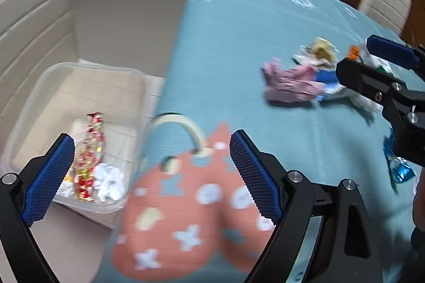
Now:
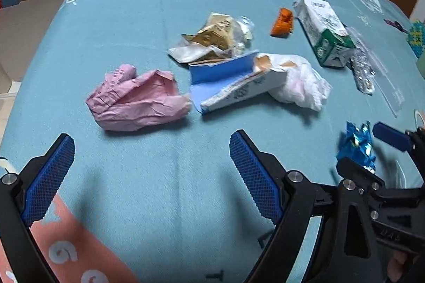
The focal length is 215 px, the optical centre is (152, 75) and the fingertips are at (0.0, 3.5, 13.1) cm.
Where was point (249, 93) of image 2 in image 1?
[345, 93]
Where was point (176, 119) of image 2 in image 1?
[310, 100]
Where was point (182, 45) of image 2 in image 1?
[303, 54]
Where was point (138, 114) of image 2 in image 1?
[300, 89]
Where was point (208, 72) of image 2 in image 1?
[325, 75]
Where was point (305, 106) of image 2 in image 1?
[369, 111]
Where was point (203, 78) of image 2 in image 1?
[318, 79]
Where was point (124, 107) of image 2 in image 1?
[296, 82]
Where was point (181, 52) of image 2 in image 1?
[304, 59]
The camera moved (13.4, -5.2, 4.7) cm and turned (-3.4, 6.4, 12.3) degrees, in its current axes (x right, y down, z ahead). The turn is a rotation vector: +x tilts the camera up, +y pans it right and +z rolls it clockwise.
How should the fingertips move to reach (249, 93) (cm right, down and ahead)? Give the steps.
In image 1: (345, 93)
Lens distortion: too large to triangulate
Estimated depth: about 16.0 cm
Right of the camera: about 7.8 cm
Down from the camera: about 1.5 cm
Offset = (right, down, depth) - fingertips = (7.8, 1.5, 16.0) - (0.0, 3.5, 13.1) = (7.8, -2.0, 2.9) cm
Is that point where the fingertips would close? no
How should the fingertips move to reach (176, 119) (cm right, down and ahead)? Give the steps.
In image 1: (310, 100)
Lens distortion: too large to triangulate
Estimated depth: about 15.7 cm
Right of the camera = (x - centre x) * depth / focal length = (176 - 152) * 15.7 / 215 = 1.8 cm
Down from the camera = (y - centre y) * depth / focal length = (119 - 75) * 15.7 / 215 = 3.2 cm
Offset = (right, down, depth) - fingertips = (1.8, 3.2, 15.7) - (0.0, 3.5, 13.1) = (1.8, -0.3, 2.6) cm
Is that point where the fingertips would close? no
